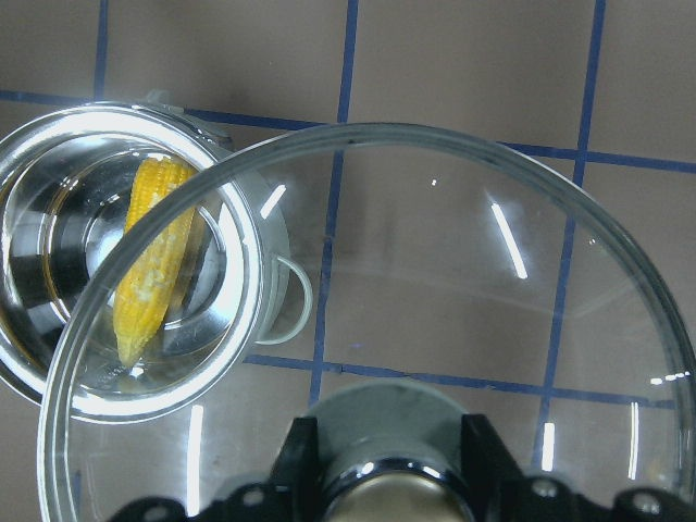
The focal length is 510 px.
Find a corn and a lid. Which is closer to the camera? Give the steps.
Corn: at (144, 293), depth: about 42.7 cm
Lid: at (470, 276), depth: about 50.4 cm
Comparison: 42.7 < 50.4
Closer: corn
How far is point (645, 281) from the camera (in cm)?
18.9
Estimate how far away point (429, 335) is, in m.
0.512
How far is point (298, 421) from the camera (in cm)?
15.3
